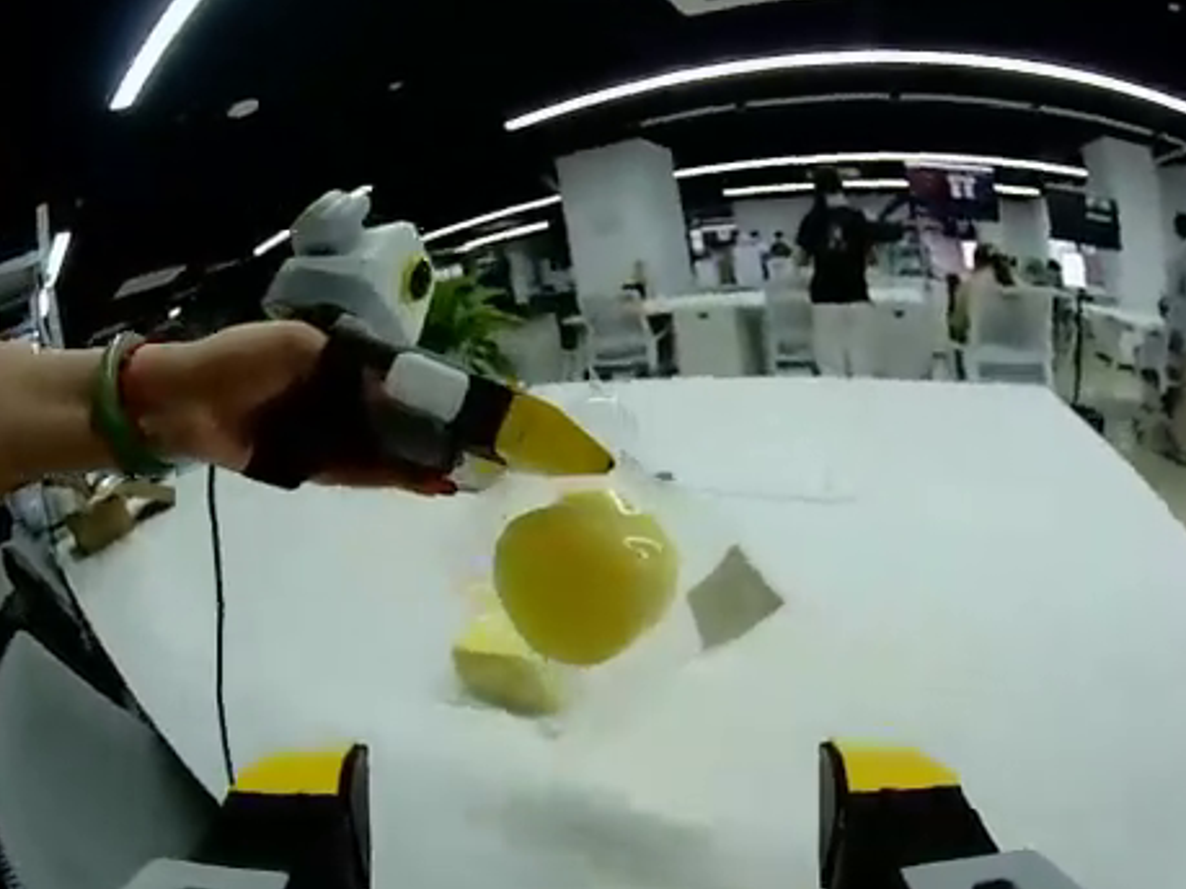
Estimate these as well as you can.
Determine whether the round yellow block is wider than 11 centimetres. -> No
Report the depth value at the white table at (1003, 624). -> 33.4 centimetres
